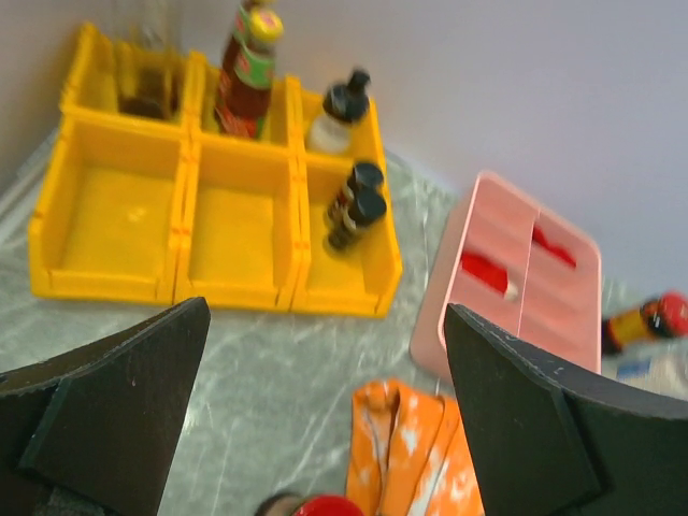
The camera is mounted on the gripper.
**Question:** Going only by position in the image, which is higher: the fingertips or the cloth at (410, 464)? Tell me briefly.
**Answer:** The fingertips are higher in the image.

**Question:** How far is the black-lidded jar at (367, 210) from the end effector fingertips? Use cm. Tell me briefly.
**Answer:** The black-lidded jar at (367, 210) is 33.1 cm away.

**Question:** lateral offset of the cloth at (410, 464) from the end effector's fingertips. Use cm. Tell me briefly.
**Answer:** Should be 7.4 cm to the right.

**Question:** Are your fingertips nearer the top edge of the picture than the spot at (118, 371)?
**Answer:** Yes.

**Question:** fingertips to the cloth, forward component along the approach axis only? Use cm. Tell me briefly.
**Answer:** About 2.9 cm.

